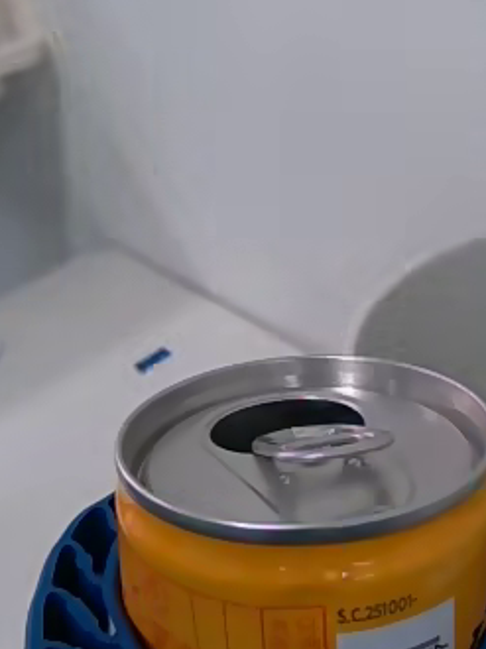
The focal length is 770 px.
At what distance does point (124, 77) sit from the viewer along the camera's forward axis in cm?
69.9

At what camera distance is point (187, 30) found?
59.5cm

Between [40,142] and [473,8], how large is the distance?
24.65 inches

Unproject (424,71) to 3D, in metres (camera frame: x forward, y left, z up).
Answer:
(0.439, -0.107, 0.150)

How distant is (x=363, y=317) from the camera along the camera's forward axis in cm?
37.9

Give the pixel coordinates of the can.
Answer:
(307, 571)

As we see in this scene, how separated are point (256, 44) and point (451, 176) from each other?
18.1 centimetres

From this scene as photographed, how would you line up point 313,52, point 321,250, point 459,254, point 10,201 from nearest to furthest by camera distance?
point 459,254 < point 313,52 < point 321,250 < point 10,201

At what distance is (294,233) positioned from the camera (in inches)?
24.57

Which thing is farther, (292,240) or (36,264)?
(36,264)

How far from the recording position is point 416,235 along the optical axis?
1.685 ft

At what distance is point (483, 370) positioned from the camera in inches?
16.44

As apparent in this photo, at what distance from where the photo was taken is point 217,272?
2.465 feet

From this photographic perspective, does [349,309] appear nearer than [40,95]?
Yes

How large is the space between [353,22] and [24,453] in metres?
0.44

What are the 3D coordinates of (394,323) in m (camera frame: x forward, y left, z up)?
(0.394, -0.078, 0.001)

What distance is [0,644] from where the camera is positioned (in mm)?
529

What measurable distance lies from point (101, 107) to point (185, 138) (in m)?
0.13
